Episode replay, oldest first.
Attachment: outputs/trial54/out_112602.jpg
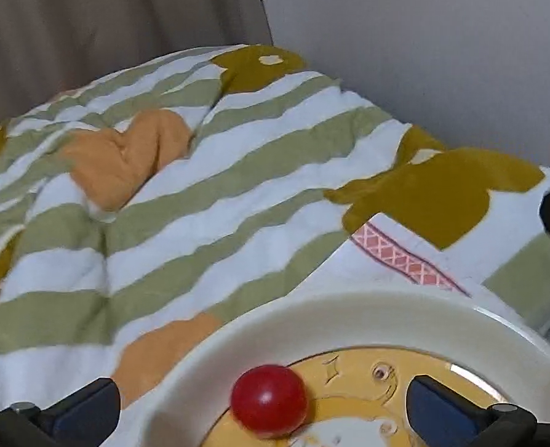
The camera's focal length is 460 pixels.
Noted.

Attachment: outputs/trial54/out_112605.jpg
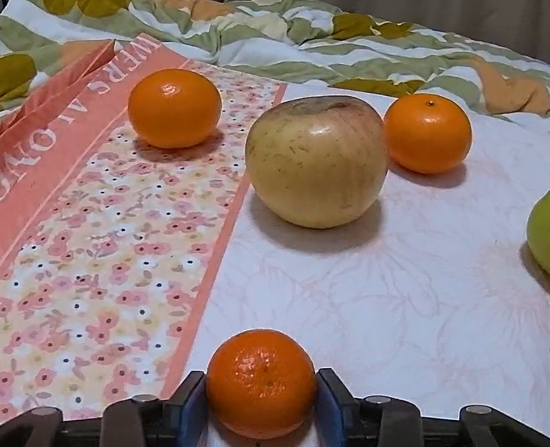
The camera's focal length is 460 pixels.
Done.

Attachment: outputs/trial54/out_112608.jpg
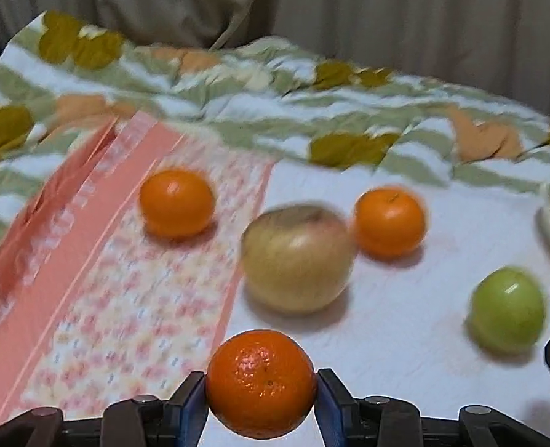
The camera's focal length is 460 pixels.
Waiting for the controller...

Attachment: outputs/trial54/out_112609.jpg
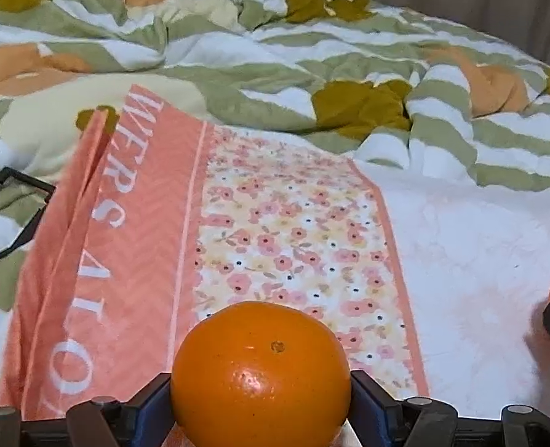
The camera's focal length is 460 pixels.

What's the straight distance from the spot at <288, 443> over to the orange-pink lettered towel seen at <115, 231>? about 15.6 cm
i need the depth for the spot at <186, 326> about 20.1 cm
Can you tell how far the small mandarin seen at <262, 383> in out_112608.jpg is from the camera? about 13.0 cm
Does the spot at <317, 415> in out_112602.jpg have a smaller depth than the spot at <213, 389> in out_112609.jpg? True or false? false
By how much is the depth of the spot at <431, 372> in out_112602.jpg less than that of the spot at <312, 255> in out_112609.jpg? 4.4 cm
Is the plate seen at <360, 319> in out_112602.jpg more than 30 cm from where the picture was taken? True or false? false
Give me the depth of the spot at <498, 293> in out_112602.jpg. about 37.8 cm
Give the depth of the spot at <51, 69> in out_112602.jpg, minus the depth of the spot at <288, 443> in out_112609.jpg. 93.6 cm
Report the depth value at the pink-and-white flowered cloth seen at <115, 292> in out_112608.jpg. about 30.1 cm
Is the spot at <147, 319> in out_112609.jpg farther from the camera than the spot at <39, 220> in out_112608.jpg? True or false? false
